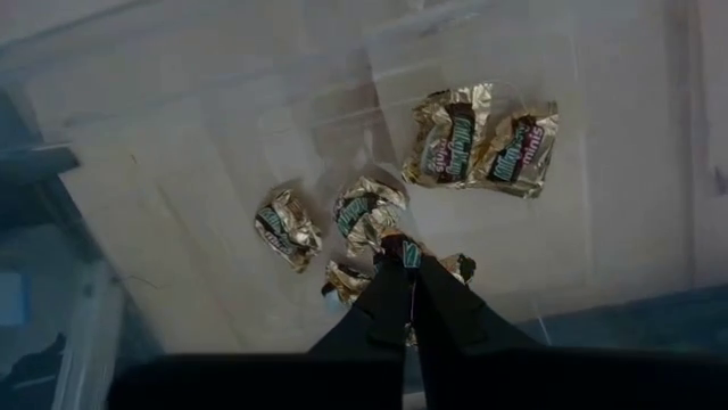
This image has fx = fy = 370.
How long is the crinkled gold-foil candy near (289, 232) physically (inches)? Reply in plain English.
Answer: About 1.5 in.
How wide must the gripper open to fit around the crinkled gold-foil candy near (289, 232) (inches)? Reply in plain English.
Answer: roughly 1.0 in
